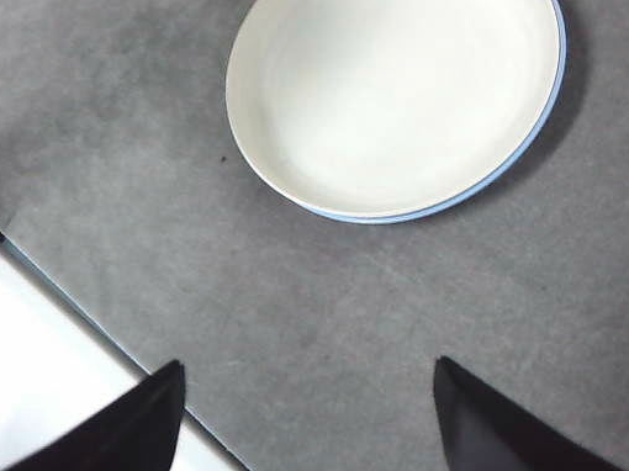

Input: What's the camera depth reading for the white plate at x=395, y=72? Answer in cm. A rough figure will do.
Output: 37cm
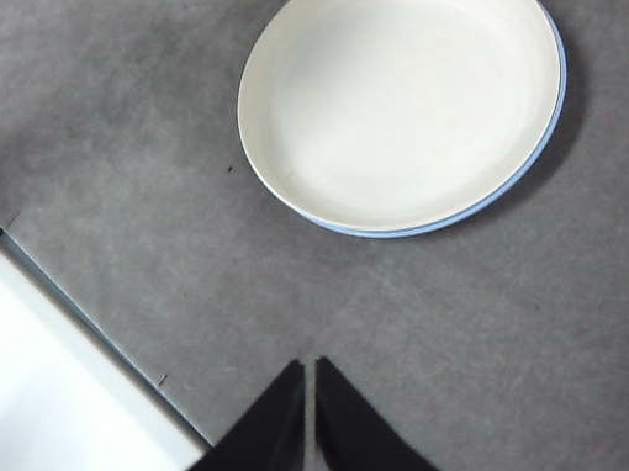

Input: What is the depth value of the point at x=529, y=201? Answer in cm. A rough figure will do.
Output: 33cm
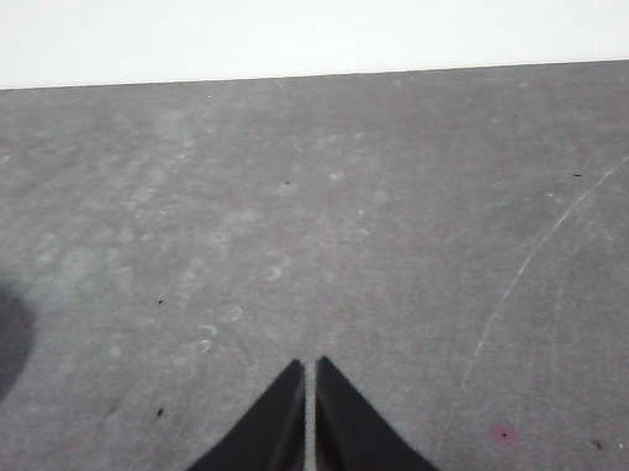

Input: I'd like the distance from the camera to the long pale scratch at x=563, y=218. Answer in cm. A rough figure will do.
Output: 39cm
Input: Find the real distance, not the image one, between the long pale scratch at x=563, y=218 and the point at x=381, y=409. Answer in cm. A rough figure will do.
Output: 21cm
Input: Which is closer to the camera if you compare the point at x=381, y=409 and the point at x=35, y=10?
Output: The point at x=381, y=409
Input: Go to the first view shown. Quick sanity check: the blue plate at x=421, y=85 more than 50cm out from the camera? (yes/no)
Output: No
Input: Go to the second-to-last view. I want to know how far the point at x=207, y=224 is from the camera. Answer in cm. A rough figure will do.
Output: 41cm
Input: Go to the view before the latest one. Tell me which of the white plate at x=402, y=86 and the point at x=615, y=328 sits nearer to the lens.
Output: The point at x=615, y=328
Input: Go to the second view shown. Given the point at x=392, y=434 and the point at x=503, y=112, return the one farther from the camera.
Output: The point at x=503, y=112
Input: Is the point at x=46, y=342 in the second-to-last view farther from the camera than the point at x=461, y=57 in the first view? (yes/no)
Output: Yes
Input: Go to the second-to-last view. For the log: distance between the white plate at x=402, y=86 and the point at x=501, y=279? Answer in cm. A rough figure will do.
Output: 15cm
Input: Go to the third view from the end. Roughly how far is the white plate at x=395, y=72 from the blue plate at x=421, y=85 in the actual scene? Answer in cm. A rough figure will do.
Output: 2cm
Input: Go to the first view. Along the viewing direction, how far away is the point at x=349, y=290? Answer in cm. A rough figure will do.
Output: 34cm
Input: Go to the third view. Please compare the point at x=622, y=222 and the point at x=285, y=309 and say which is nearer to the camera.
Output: The point at x=285, y=309
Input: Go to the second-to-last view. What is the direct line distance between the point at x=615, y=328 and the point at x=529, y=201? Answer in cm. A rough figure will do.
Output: 8cm
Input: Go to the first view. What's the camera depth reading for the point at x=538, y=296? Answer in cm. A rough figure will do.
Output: 30cm
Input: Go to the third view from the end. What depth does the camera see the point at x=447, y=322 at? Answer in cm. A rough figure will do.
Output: 31cm
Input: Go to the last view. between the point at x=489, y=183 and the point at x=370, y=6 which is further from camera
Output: The point at x=370, y=6
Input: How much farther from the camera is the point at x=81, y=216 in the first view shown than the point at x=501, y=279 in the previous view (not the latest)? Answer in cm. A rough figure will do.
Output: 12cm
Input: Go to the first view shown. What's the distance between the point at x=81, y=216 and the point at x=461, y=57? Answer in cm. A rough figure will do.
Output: 31cm
